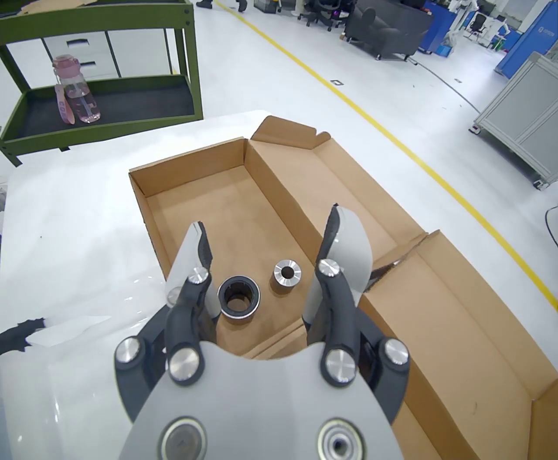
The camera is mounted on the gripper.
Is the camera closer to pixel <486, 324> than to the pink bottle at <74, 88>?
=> Yes
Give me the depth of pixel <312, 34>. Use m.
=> Around 3.036 metres.
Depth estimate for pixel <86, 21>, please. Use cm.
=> About 43.8 centimetres.
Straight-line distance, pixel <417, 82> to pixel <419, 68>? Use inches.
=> approx 29.2 inches
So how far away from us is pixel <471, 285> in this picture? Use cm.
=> I'd estimate 34.5 centimetres.
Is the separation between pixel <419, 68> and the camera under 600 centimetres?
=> Yes
